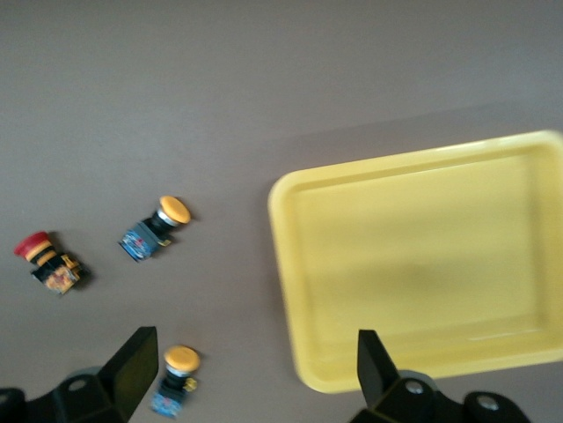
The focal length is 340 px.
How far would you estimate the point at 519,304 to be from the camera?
1.350ft

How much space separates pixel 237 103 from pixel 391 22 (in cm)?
19.5

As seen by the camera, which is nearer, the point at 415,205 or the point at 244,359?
the point at 415,205

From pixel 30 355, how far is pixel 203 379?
0.228m

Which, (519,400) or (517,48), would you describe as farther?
(519,400)

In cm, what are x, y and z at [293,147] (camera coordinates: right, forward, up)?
(1.1, 39.8, 7.6)

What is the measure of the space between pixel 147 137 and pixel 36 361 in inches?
12.87

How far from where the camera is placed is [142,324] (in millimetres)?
430

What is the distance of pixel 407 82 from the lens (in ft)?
1.263

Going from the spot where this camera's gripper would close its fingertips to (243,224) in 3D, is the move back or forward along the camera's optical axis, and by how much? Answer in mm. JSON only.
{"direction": "forward", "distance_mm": 247}

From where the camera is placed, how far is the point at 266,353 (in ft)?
1.406

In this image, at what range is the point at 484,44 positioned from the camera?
1.240 ft

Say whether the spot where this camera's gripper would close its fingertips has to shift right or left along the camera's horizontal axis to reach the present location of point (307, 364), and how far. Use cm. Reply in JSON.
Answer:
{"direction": "right", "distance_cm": 3.9}

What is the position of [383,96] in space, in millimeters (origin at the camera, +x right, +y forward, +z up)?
(115, 388, 133)

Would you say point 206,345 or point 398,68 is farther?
point 206,345

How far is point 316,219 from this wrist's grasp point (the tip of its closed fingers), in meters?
0.251

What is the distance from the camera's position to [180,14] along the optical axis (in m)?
0.385

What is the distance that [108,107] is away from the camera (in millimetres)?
399

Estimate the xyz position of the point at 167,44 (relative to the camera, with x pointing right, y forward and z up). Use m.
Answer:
(-0.134, 0.389, 0.194)

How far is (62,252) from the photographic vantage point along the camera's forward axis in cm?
41.2

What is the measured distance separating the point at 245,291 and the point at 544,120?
15.80 inches

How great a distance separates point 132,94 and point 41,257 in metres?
0.217

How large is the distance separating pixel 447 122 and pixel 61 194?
0.468m

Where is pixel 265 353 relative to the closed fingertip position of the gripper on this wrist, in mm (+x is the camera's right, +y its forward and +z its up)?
(-13, 265, -118)

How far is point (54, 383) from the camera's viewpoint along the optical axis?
1.453 ft
